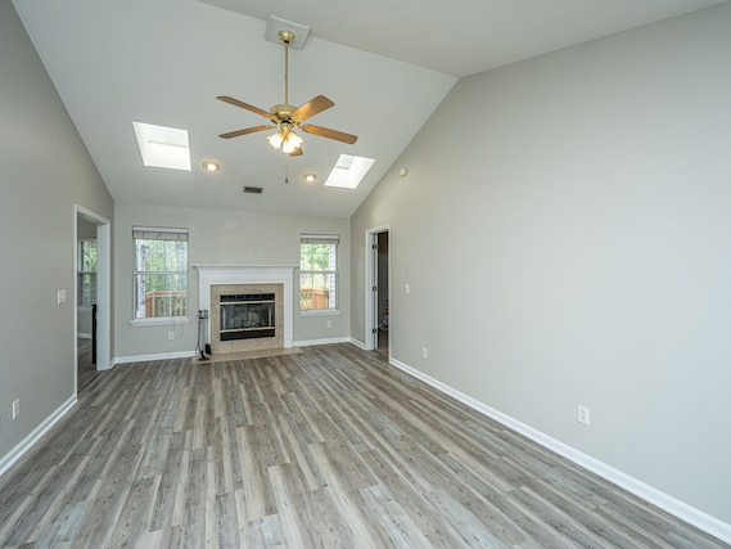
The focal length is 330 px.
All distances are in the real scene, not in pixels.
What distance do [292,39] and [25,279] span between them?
2.89 metres

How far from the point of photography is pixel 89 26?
102 inches

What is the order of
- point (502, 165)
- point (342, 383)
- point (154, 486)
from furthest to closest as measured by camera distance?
1. point (342, 383)
2. point (502, 165)
3. point (154, 486)

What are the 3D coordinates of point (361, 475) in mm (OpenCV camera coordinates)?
(-31, 1390, 2271)

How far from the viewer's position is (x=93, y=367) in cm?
462

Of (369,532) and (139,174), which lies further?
(139,174)

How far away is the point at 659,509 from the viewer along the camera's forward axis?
6.63 ft

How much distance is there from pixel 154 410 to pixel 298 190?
351 cm

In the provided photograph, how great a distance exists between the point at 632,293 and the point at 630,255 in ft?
0.83

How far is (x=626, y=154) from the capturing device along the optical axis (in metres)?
2.21

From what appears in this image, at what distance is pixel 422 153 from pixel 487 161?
118 centimetres

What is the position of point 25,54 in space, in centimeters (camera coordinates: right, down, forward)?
(-266, -171, 250)

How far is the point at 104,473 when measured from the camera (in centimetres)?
222

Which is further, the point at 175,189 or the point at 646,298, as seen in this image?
the point at 175,189

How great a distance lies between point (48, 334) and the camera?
288 cm

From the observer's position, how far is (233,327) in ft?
18.3

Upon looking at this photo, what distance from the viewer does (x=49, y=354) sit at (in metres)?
2.90

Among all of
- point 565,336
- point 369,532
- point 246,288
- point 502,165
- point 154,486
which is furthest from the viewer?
point 246,288

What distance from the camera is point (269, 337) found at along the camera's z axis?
19.0 ft

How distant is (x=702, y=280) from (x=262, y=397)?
12.3ft

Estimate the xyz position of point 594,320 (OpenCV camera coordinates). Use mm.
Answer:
(1644, 334, 2401)

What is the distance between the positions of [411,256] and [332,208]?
2.14m
